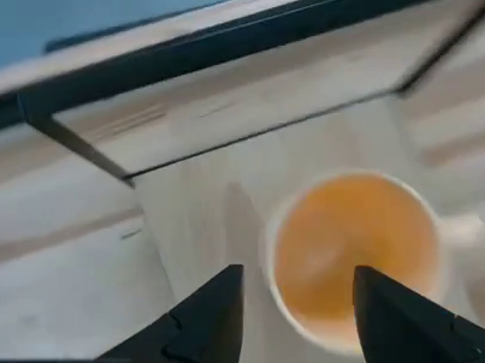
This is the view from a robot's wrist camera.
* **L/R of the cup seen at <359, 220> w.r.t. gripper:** Right.
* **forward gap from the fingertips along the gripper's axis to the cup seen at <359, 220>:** 9.9 cm.
